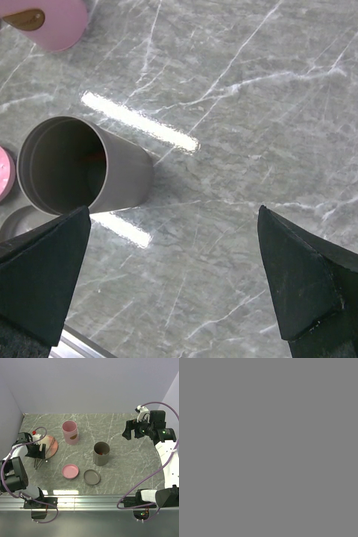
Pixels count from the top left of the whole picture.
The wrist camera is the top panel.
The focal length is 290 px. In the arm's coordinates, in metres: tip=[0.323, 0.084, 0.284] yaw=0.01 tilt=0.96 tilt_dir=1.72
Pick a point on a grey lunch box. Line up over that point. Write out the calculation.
Grey lunch box: pixel (81, 175)
Where the gripper would land: (218, 204)
Gap right in the image ~ -0.198 m
Gap up in the image ~ 0.042 m
Image right, in the arm's axes = (cos(yaw), sin(yaw)) = (cos(0.01), sin(0.01)) = (1.000, 0.010)
Image up, in the arm's axes = (-sin(yaw), cos(yaw)) = (-0.010, 1.000)
Move = gap right * image right + gap up * image up = -0.198 * (1.000, 0.010) + 0.042 * (-0.010, 1.000) = (-0.198, 0.040) m
Goal = tip + move = (0.323, 0.084) + (-0.198, 0.040) = (0.125, 0.124) m
Distance to move = sqrt((-0.198)**2 + 0.040**2) = 0.202 m
Lined up before the move (within 0.02 m)? 0.202 >= 0.02, so no
